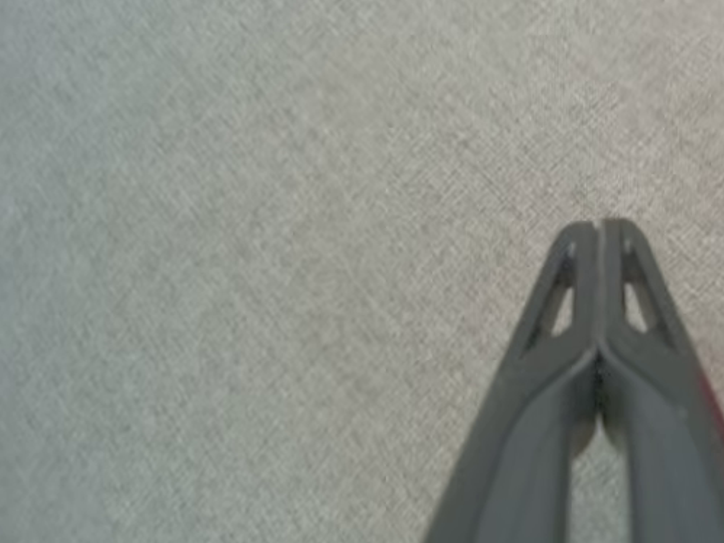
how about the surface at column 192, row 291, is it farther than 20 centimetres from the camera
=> Yes.
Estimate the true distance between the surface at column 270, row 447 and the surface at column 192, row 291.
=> 5.5 centimetres.
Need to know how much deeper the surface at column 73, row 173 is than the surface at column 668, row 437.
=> 21.2 centimetres.
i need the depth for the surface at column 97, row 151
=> 27.5 centimetres.
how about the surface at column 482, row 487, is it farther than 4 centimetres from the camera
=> Yes.
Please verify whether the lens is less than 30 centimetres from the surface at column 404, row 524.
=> Yes.
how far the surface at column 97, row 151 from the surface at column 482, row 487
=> 23.8 centimetres.
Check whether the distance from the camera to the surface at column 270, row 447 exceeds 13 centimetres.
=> Yes.
